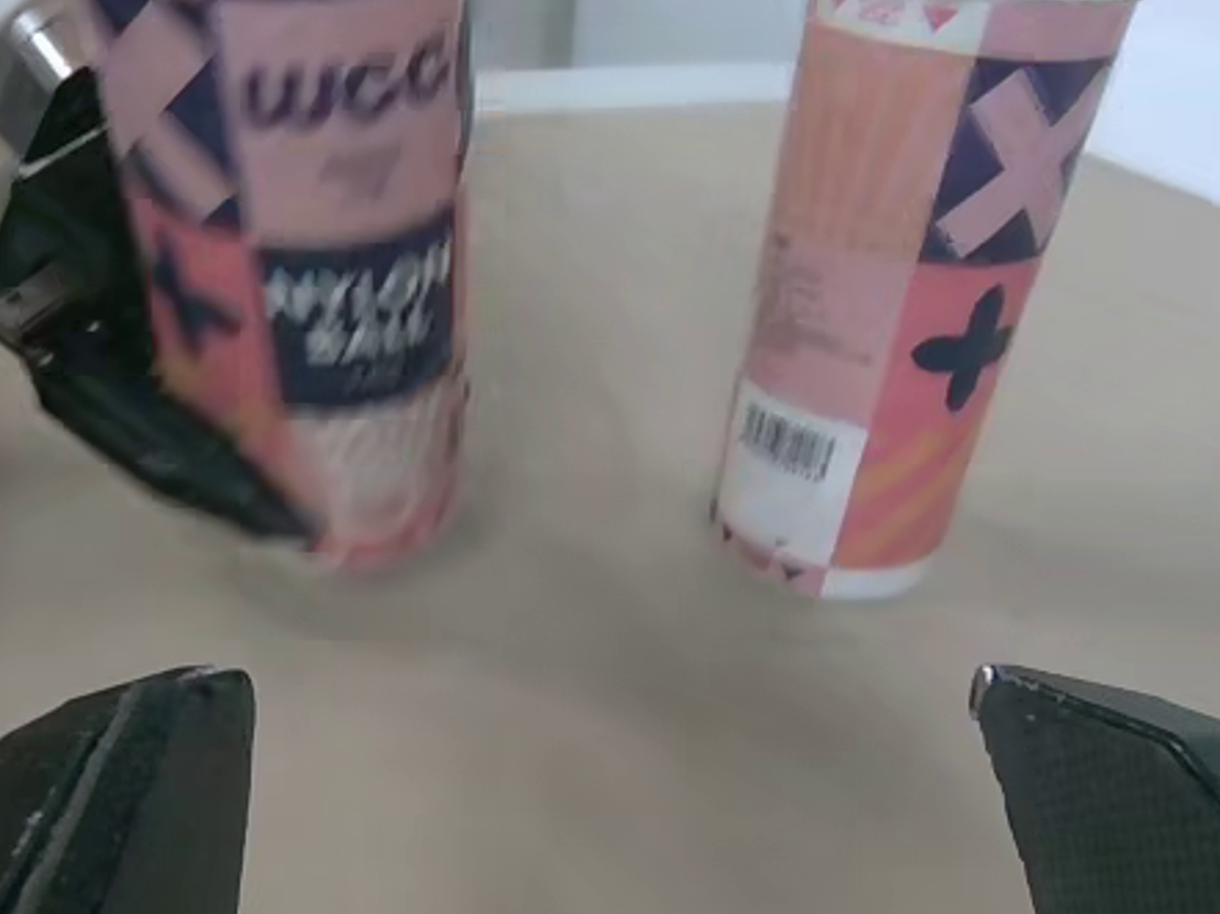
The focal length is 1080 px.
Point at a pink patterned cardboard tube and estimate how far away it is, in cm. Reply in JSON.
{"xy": [950, 84], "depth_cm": 21.5}
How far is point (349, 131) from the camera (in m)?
0.19
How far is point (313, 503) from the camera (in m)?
0.25
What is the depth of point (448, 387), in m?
0.25
